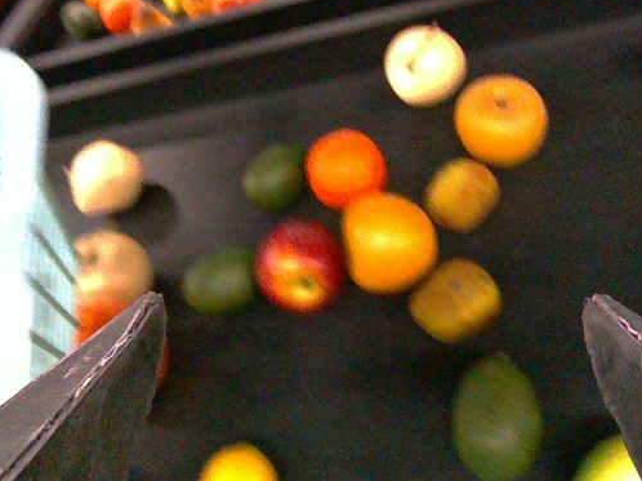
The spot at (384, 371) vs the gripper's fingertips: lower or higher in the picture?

lower

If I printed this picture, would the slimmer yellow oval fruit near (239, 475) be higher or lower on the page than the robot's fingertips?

lower

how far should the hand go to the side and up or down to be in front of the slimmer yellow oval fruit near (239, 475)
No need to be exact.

left: 0.07 meters, down: 0.27 meters

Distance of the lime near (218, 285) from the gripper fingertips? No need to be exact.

0.38 meters

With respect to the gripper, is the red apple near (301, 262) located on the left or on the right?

left

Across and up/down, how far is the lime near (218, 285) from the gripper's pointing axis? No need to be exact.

left: 0.11 meters, down: 0.23 meters

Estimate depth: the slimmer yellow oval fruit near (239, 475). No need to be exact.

0.35 meters

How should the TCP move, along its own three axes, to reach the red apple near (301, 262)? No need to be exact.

left: 0.03 meters, down: 0.19 meters, forward: 0.27 meters

